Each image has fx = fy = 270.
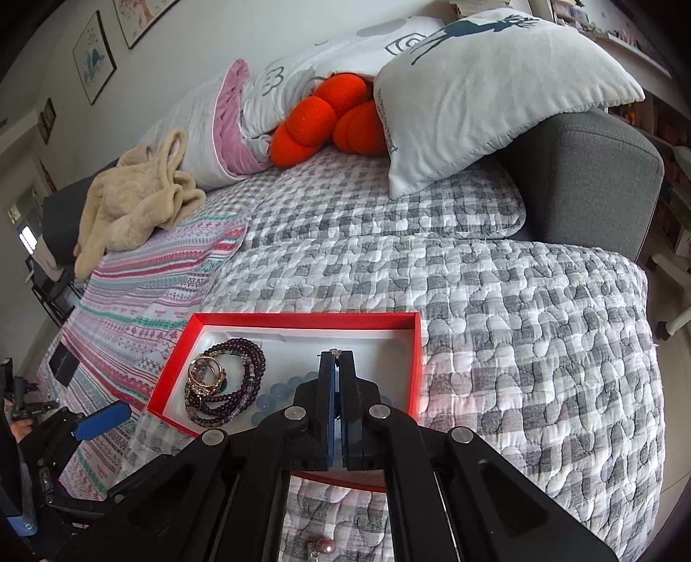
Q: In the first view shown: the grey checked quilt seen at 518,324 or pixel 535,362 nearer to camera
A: Pixel 535,362
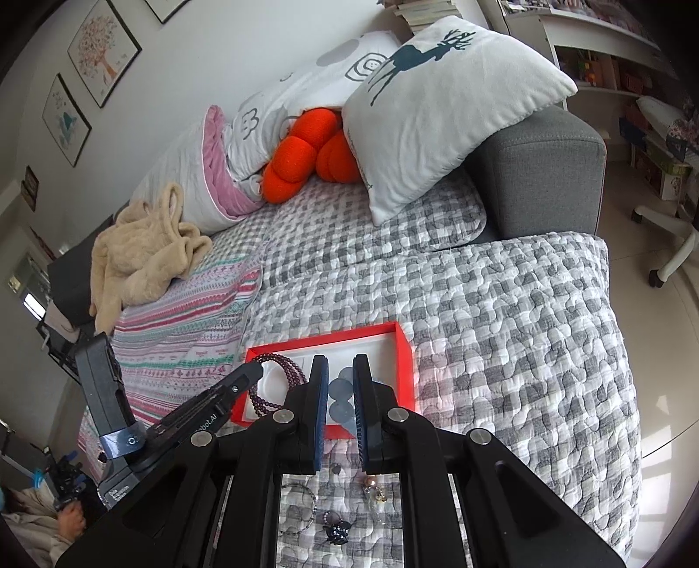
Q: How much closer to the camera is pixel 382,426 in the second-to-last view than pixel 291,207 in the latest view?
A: 0.644 meters
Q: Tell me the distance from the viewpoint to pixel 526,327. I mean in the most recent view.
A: Around 0.224 meters
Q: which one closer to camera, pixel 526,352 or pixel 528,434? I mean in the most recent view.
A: Pixel 528,434
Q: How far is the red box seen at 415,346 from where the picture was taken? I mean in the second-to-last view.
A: Around 0.125 meters
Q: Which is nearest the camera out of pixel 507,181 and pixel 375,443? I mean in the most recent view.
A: Pixel 375,443
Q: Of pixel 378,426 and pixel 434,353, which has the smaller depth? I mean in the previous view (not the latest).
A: Pixel 378,426
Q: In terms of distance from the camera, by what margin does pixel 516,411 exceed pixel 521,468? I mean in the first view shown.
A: Around 0.027 meters
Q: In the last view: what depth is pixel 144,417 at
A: Around 0.489 meters
